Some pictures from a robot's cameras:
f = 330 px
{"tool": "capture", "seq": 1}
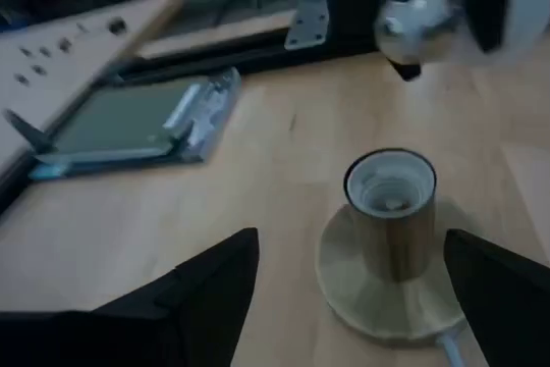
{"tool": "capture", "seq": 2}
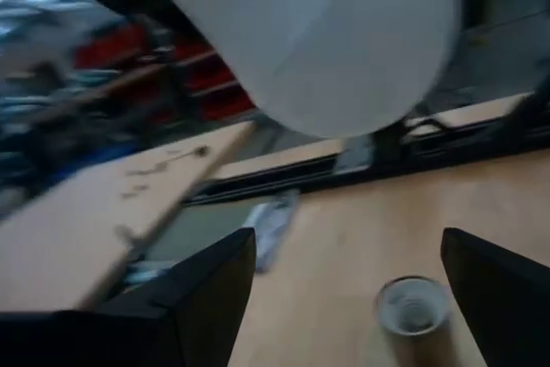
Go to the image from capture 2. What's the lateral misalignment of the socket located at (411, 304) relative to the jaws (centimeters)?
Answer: Right: 4 cm
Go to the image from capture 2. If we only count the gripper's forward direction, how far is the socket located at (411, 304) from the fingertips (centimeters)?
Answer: 6 cm
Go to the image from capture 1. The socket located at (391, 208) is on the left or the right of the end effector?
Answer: Right
